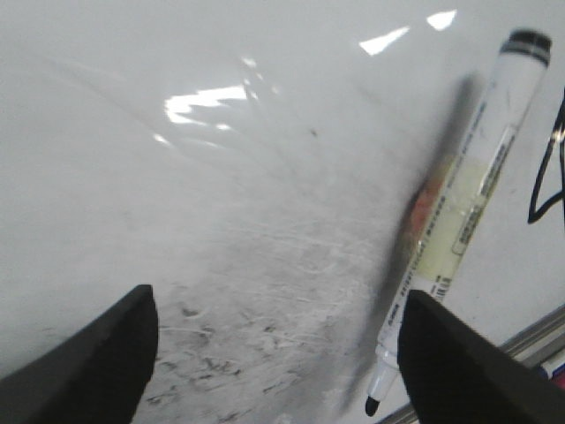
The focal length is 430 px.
Camera-to-point at (357, 167) range, in meters? Just the number. Answer: 0.157
How far into the scene is the point at (184, 277), counting from the camera, in meters? Just the number. Answer: 0.139
How far is the point at (184, 277) to the point at (244, 352), in meters? Just the number. Answer: 0.037
Tell me the distance between the camera and the point at (493, 22). In meters, please. Just the number. Answer: 0.169
the point at (509, 77) vs the point at (521, 400), which is further away Answer: point at (509, 77)
How much is the distance from the point at (521, 400) to the point at (493, 22), in meters? Just the number. Answer: 0.147
